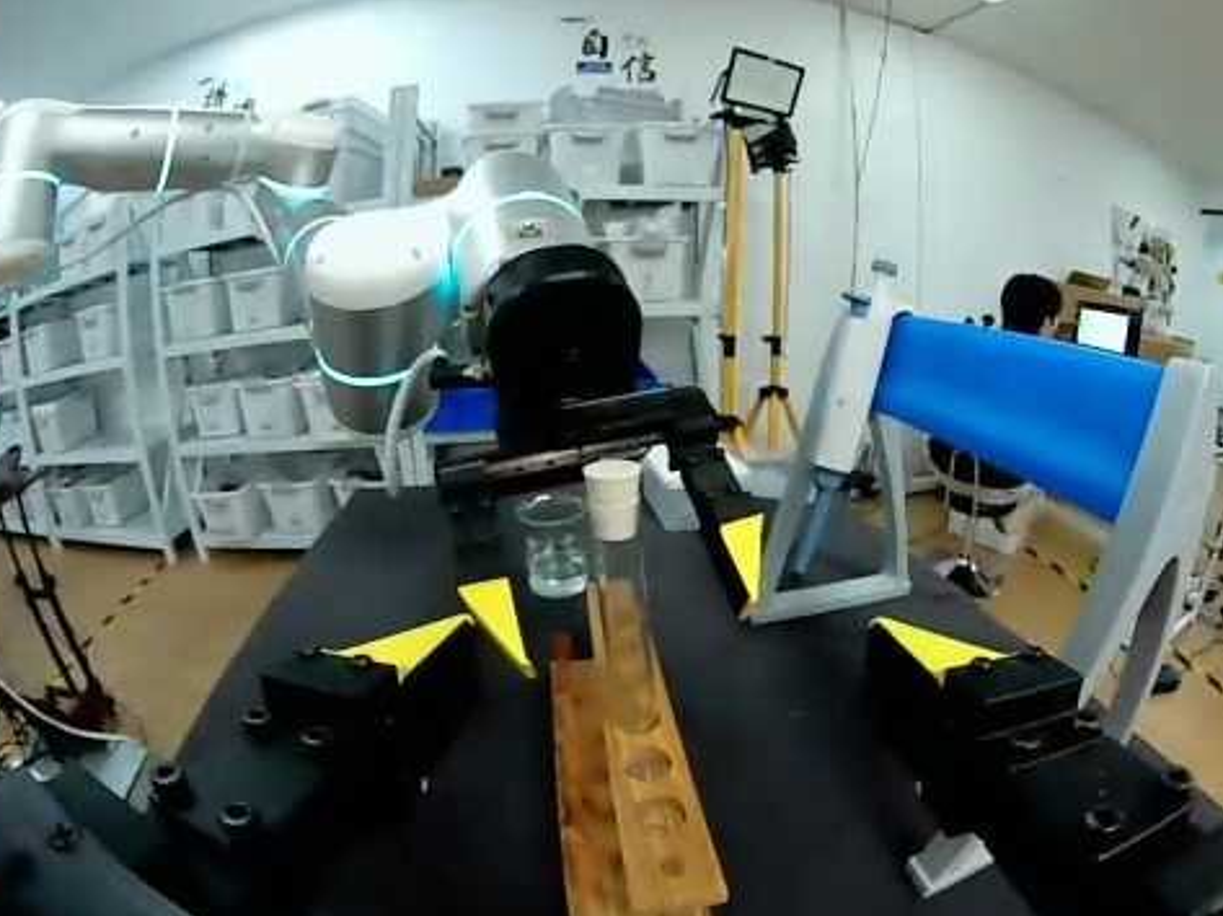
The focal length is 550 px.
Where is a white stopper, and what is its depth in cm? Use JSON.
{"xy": [608, 477], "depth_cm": 19.5}
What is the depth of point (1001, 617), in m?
1.583
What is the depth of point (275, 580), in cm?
168.6
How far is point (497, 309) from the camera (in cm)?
20.5
